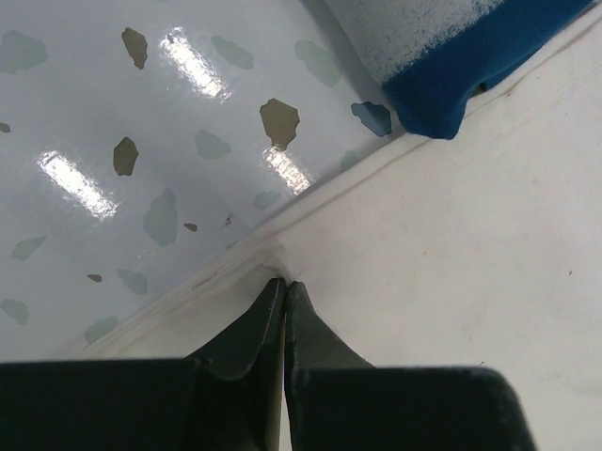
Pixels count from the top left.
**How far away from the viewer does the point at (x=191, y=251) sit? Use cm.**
14.7 centimeters

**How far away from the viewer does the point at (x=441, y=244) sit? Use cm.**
17.0 centimeters

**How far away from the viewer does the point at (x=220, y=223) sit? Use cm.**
14.7 centimeters

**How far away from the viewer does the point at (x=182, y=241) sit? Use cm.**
14.5 centimeters

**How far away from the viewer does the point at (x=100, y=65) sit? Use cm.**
12.4 centimeters

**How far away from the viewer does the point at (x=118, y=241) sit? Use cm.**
14.0 centimeters

